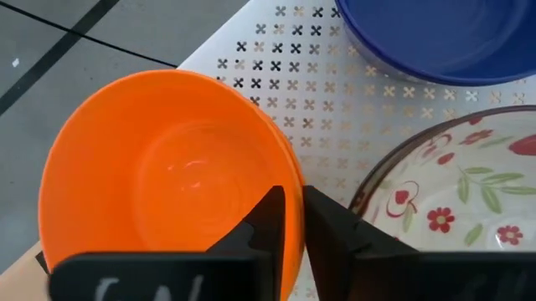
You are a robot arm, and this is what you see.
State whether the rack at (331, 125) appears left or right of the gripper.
right

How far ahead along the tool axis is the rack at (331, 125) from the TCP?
about 5.8 centimetres

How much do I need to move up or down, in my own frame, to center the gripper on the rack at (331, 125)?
up by 1.6 centimetres

